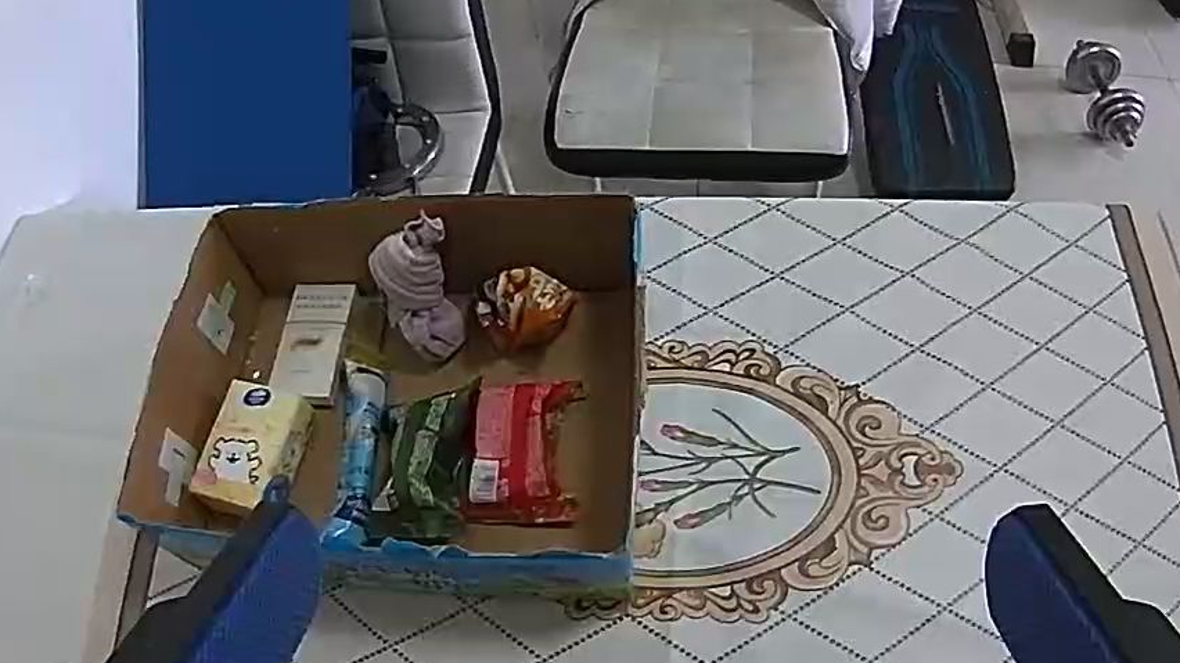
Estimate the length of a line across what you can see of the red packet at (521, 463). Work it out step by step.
Actual span ≈ 9.6 cm
Endpoints: (519, 523), (526, 382)
Span in the image = √((526 - 519)² + (523 - 382)²) = 141 px
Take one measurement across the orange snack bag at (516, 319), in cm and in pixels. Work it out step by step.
Actual span ≈ 6.4 cm
Endpoints: (502, 350), (539, 270)
Span in the image = √((539 - 502)² + (350 - 270)²) = 88 px
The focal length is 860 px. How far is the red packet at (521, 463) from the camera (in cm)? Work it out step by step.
Distance = focal length · actual span / span in the image = 860 · 9.6 / 141 = 58.6 cm
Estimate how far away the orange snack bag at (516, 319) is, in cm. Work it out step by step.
Distance = focal length · actual span / span in the image = 860 · 6.4 / 88 = 62.5 cm
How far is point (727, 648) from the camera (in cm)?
50.7
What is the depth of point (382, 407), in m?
0.600
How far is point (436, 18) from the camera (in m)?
1.099
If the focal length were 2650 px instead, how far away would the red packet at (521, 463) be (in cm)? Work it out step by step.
Distance = focal length · actual span / span in the image = 2650 · 9.6 / 141 = 180.4 cm
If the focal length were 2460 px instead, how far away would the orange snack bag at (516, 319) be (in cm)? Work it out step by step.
Distance = focal length · actual span / span in the image = 2460 · 6.4 / 88 = 178.9 cm
